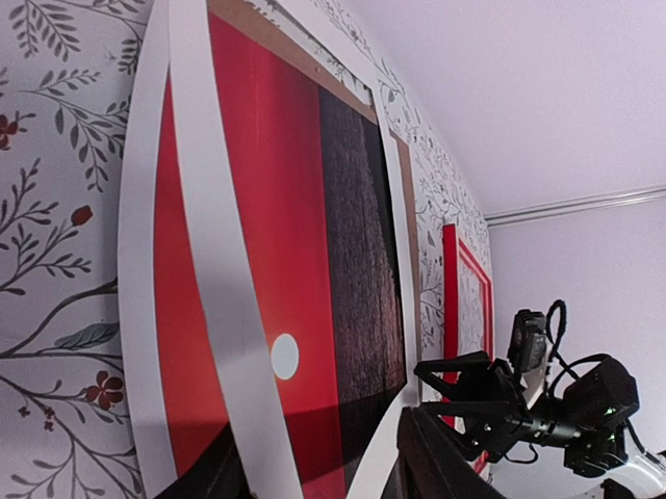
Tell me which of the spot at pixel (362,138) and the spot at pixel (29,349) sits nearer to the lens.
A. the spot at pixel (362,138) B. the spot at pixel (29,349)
B
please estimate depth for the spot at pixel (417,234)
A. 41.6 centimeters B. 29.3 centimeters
A
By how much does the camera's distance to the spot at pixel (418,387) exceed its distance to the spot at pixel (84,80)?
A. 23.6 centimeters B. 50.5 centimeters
A
